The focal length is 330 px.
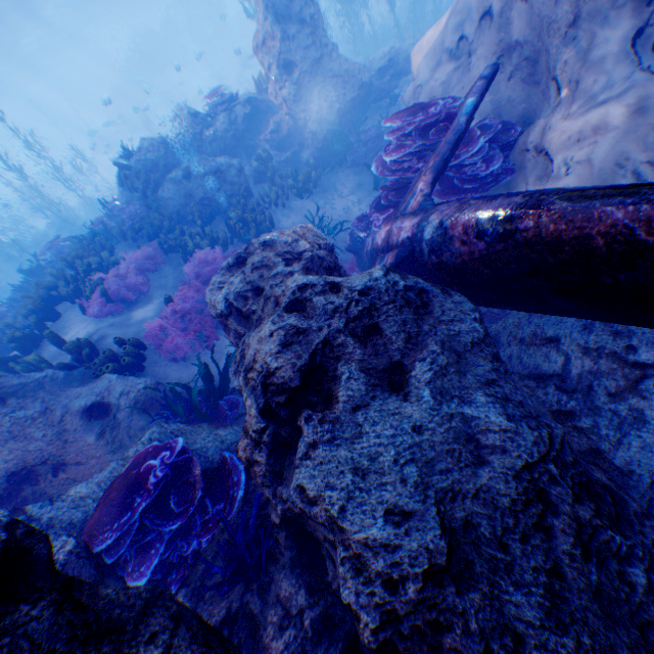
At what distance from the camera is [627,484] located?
2.41m

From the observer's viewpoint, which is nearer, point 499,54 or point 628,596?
point 628,596

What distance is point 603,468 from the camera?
2.50 meters

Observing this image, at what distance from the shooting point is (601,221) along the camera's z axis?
60.6 inches

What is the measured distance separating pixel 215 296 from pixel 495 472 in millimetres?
3405

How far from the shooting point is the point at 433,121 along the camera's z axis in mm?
5270

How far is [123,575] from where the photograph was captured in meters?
3.04

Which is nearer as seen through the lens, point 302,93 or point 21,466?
point 21,466

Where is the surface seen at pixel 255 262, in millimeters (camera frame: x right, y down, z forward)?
(-846, -773, 3895)

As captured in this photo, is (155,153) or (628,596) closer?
(628,596)

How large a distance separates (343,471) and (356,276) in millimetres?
1638

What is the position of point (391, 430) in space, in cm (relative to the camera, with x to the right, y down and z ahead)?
(41, 65, 206)

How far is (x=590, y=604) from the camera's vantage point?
1.64 meters

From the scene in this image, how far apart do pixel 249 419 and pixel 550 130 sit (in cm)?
539

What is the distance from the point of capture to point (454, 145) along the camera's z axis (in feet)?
14.5

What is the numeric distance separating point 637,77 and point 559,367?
3.60 metres

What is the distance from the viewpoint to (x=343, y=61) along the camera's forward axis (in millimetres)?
9977

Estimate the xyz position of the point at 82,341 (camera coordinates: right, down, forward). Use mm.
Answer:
(-5008, 303, 6691)

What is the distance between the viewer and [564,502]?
6.03 feet

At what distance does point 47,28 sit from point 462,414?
53.7 m

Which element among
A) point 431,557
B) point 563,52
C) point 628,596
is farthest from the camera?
point 563,52

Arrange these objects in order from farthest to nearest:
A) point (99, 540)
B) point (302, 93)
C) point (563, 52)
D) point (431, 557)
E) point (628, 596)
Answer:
1. point (302, 93)
2. point (563, 52)
3. point (99, 540)
4. point (628, 596)
5. point (431, 557)

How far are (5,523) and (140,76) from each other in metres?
49.6
